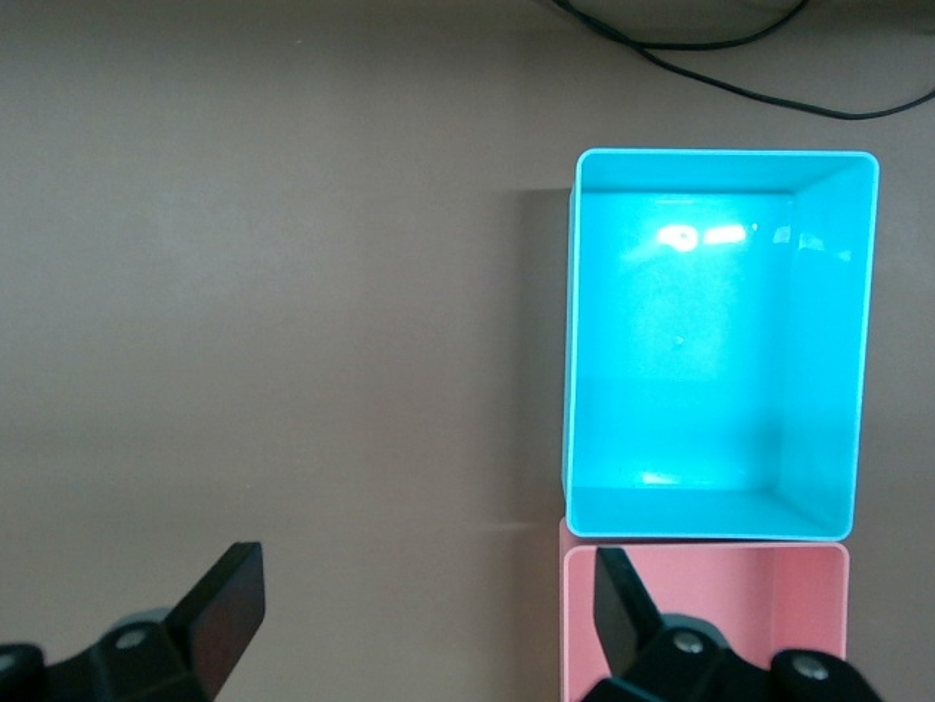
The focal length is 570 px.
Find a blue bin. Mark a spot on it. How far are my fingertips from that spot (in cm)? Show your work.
Where the fingertips would meet: pixel (433, 559), depth: about 16.4 cm
Blue bin: pixel (719, 263), depth: about 55.9 cm
Forward = object depth - fingertip depth = 55.9 - 16.4 = 39.5 cm
Right of the fingertips: about 25.7 cm
Down from the fingertips: about -14.8 cm
Straight-line distance = sqrt(forward^2 + right^2 + down^2) = sqrt(39.5^2 + 25.7^2 + (-14.8)^2) = 49.4 cm
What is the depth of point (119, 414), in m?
0.581
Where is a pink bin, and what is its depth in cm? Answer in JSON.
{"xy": [770, 595], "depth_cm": 57.8}
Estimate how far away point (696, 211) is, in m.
0.555
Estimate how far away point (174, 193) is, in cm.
56.2
